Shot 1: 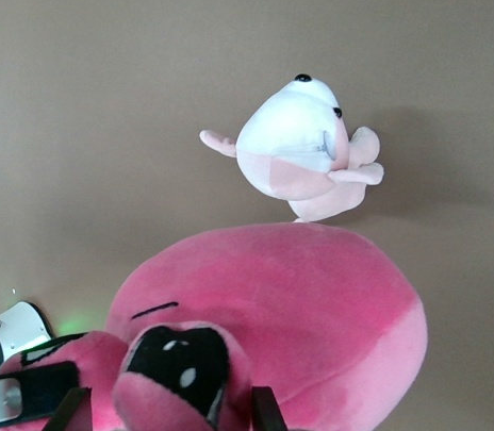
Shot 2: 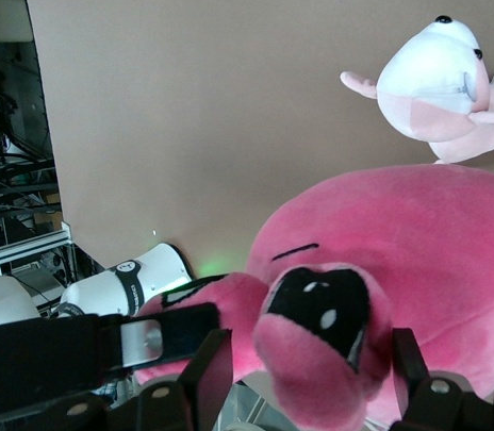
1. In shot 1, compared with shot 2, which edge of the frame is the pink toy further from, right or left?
Right.
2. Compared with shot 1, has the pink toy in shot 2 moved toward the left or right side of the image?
Right.
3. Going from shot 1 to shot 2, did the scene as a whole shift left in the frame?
No.
